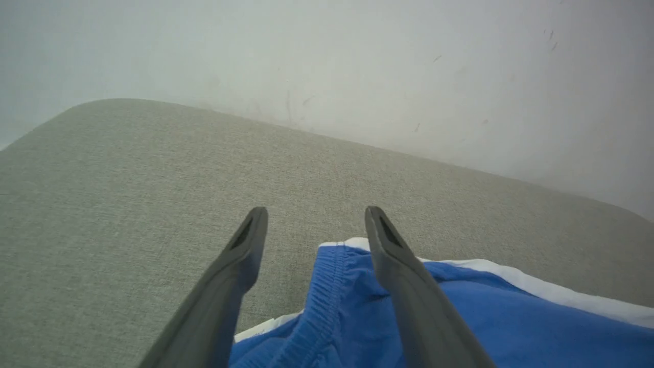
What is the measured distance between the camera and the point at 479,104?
47.3cm

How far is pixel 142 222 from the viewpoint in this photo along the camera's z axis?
204 millimetres

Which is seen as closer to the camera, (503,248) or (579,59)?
(503,248)

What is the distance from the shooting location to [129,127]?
0.303 meters

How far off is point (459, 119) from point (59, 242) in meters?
0.587

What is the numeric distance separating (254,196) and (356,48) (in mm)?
318

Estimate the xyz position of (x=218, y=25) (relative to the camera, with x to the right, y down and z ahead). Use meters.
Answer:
(-0.176, -0.251, 0.408)

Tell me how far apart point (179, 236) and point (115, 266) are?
4.4cm

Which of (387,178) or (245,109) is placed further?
(245,109)

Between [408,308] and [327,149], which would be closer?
[408,308]

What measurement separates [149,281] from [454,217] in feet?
0.964

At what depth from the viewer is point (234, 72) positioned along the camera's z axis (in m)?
0.460

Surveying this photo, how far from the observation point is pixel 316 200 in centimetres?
25.9

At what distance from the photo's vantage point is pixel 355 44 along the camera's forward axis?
41.6cm

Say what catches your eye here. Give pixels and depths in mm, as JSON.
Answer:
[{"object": "bare pale wall", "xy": [357, 61], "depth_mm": 435}]

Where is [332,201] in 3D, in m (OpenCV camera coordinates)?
(0.007, 0.025, 0.263)

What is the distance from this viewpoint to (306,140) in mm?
361

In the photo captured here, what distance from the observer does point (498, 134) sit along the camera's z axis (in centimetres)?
51.3
